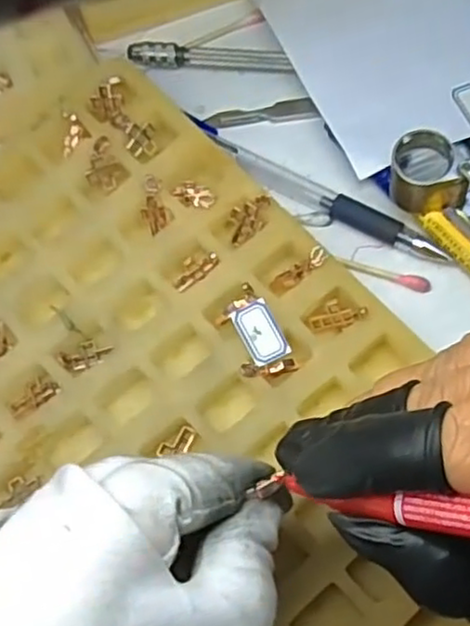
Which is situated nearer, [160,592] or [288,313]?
[160,592]

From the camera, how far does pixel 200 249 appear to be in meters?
0.274

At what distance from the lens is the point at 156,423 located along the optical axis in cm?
24.1

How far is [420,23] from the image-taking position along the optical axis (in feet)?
1.017

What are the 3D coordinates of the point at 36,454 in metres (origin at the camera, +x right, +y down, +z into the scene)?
(-0.069, 0.051, 0.246)

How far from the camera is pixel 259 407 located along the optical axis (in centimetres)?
24.2

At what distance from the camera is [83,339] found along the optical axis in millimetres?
268

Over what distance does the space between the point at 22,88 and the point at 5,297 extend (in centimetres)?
9.8

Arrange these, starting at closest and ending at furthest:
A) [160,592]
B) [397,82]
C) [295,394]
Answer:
[160,592]
[295,394]
[397,82]

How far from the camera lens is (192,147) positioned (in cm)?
28.2

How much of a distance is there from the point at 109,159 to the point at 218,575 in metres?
0.183

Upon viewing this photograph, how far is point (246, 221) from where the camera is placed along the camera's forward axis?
0.890 feet

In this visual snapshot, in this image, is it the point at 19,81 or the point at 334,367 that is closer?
the point at 334,367

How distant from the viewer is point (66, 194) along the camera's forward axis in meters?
0.286

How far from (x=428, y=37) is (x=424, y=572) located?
24.8 centimetres

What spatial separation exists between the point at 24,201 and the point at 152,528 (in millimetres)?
175

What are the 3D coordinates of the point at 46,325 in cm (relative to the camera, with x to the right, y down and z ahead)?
(-6.9, 0.6, 26.6)

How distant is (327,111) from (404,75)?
4.0 centimetres

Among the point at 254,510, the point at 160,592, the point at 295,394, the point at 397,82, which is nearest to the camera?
the point at 160,592

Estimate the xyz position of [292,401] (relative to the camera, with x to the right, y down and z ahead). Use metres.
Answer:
(0.020, 0.031, 0.236)

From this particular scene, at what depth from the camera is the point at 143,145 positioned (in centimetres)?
28.6

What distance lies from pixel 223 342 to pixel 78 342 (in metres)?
0.056

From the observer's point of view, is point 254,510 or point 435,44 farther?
point 435,44
